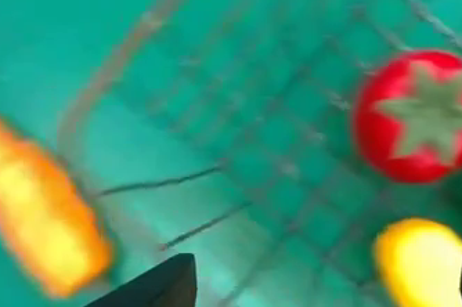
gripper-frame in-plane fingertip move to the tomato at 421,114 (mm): right: 46, then up: 21
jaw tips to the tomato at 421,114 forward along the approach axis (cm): 11.5
